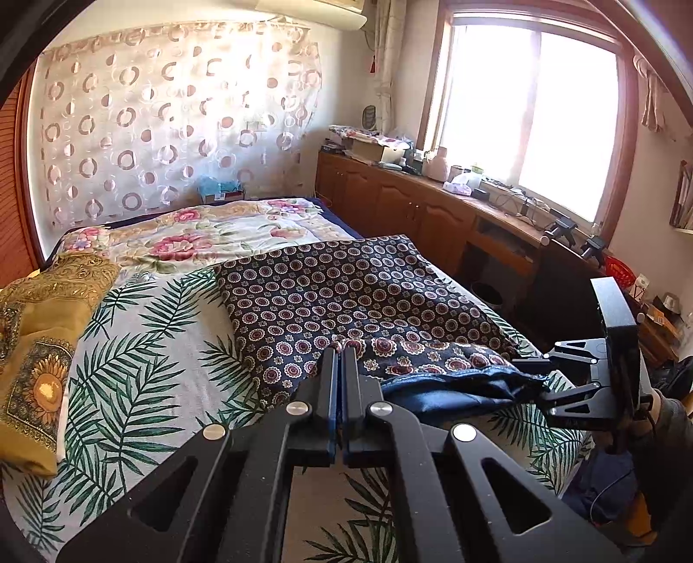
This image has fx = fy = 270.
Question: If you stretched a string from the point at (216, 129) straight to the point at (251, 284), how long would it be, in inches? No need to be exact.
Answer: 72 inches.

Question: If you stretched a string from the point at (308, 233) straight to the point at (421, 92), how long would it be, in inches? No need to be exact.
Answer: 59 inches.

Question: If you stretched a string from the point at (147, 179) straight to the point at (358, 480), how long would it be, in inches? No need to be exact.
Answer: 80 inches.

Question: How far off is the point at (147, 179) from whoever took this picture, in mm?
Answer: 1383 millimeters.

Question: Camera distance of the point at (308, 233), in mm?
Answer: 1146 millimeters.

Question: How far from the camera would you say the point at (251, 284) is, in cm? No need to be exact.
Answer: 29 centimeters.

